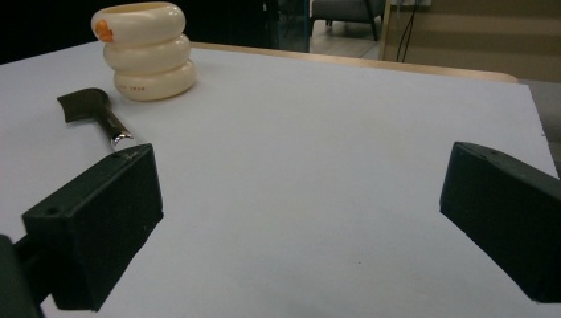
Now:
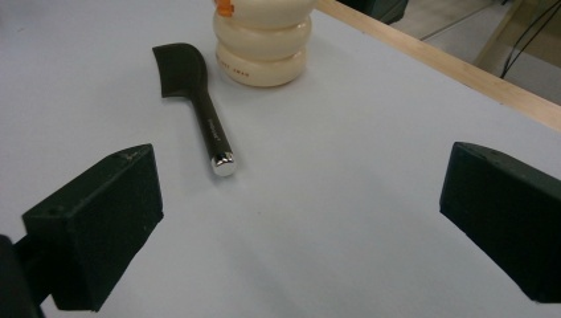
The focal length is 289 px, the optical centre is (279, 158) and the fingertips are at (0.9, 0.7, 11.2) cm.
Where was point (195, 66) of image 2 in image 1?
[97, 98]
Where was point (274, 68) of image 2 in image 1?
[167, 78]
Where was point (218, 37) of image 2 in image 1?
[113, 68]
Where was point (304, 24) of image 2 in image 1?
[182, 41]
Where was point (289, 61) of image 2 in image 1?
[178, 72]
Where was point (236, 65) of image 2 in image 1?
[131, 84]
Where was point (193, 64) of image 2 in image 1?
[96, 97]
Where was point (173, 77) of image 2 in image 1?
[77, 109]
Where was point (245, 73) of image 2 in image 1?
[141, 88]
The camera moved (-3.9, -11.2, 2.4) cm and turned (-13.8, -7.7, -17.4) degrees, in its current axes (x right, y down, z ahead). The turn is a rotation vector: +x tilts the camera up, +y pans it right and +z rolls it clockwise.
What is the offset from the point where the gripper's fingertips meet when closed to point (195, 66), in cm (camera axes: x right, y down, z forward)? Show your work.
Match in image 1: (97, 98)
Lens distortion: small
With the camera's turn undone = (97, 98) rotated by (13.8, 7.7, 17.4) degrees = (168, -22)
Shift in y = -22 - 66 = -88 px
Pixels from centre = -22 - 158 = -180 px
Depth = (focal length · move down - pixels from centre · move ahead) / shift = (289 · (-11.2) - (-180) · 2.4) / (-88) = (-3236.8 - (-432)) / (-88) = -2804.8 / (-88) = 31.9 cm
Right of the camera = (x - centre x) · depth / focal length = (195 - 279) · 31.9 / 289 = -9.3 cm
Down from the camera = (y - centre y) · depth / focal length = (66 - 158) · 31.9 / 289 = -10.2 cm
From the fingertips = (right, down, depth) - fingertips = (-9.3, -10.2, 31.9) - (0.9, 0.7, 11.2) = (-10.2, -10.9, 20.7) cm
Between the fingers? no
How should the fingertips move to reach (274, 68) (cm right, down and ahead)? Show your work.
Match in image 1: (167, 78)
Lens distortion: small
With the camera's turn undone = (167, 78) rotated by (13.8, 7.7, 17.4) degrees = (241, -26)
Shift in y = -26 - 68 = -94 px
Pixels from centre = -26 - 158 = -184 px
Depth = (focal length · move down - pixels from centre · move ahead) / shift = (289 · (-11.2) - (-184) · 2.4) / (-94) = (-3236.8 - (-441.6)) / (-94) = -2795.2 / (-94) = 29.7 cm
Right of the camera = (x - centre x) · depth / focal length = (274 - 279) · 29.7 / 289 = -0.5 cm
Down from the camera = (y - centre y) · depth / focal length = (68 - 158) · 29.7 / 289 = -9.2 cm
From the fingertips = (right, down, depth) - fingertips = (-0.5, -9.2, 29.7) - (0.9, 0.7, 11.2) = (-1.4, -9.9, 18.5) cm
Between the fingers? no
